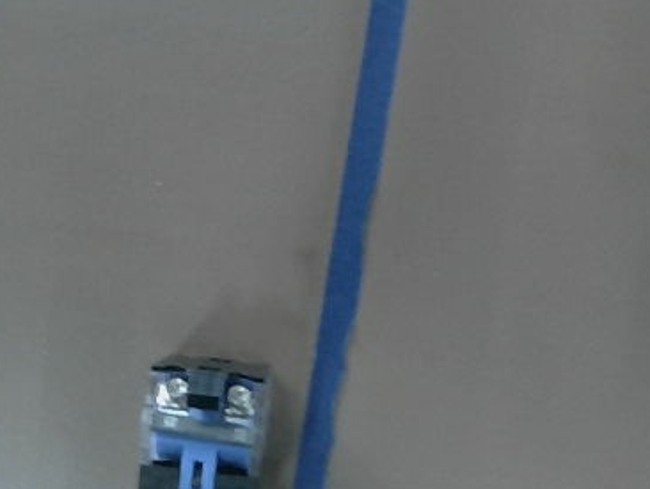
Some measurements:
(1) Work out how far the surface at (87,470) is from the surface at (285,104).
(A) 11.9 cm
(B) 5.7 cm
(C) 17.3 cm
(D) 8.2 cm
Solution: A
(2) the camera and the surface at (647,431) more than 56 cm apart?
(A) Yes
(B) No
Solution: B
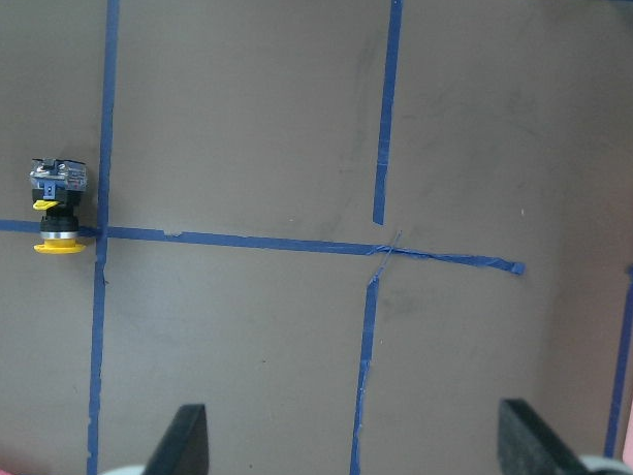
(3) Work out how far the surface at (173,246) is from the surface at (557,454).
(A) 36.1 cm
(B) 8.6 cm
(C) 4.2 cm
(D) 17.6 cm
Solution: A
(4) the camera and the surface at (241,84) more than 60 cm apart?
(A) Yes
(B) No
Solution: B
